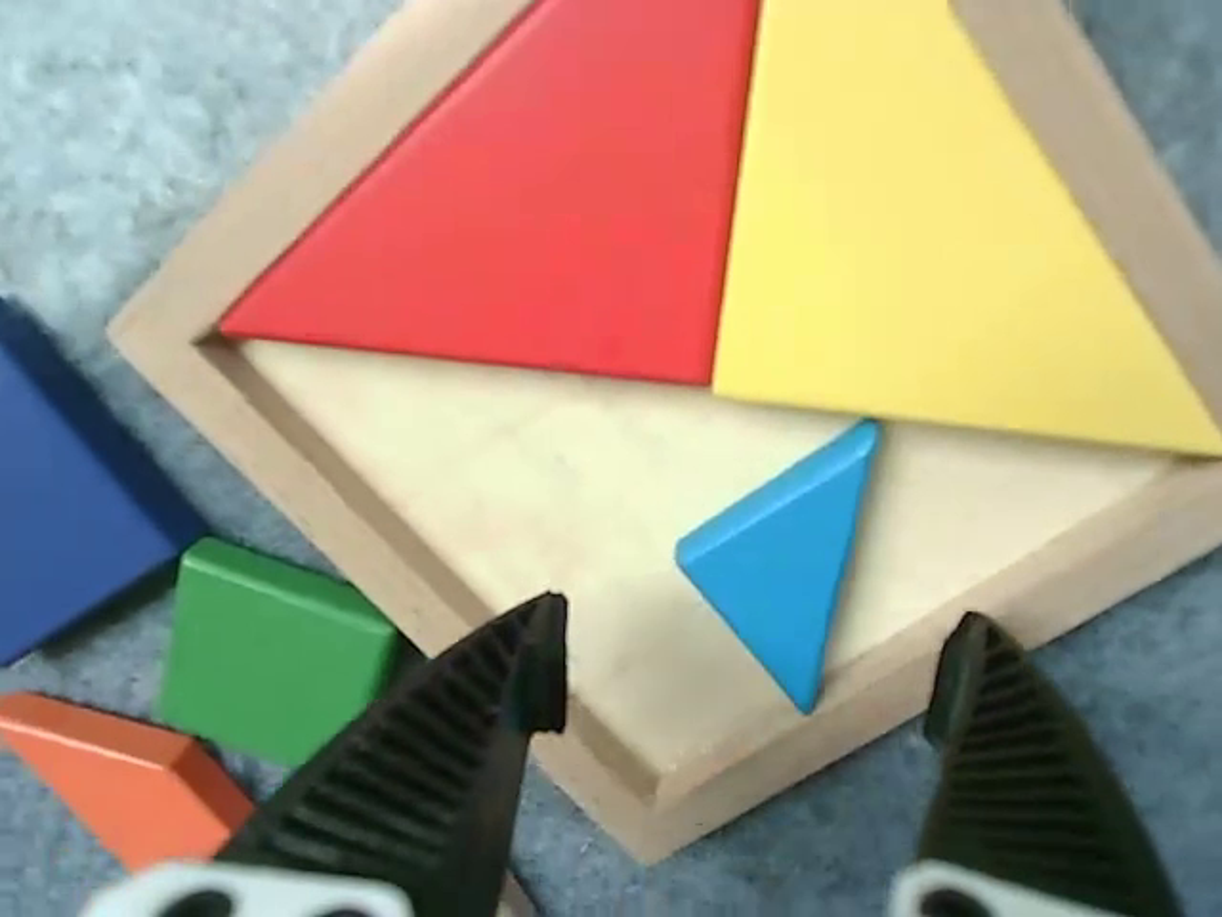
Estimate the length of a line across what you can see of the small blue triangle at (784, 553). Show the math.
Actual size ≈ 2.2 cm
Endpoints: (694, 531), (847, 569)
Apparent size = √((847 − 694)² + (569 − 531)²) = 158 px
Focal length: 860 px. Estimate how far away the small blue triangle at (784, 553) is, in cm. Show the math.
Depth = focal length × actual size ÷ apparent size = 860 × 2.2 ÷ 158 = 12.0 cm
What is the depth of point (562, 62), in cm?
10.1
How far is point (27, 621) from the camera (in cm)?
14.2
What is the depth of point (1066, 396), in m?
0.11
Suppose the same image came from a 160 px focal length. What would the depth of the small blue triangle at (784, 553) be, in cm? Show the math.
Depth = focal length × actual size ÷ apparent size = 160 × 2.2 ÷ 158 = 2.2 cm
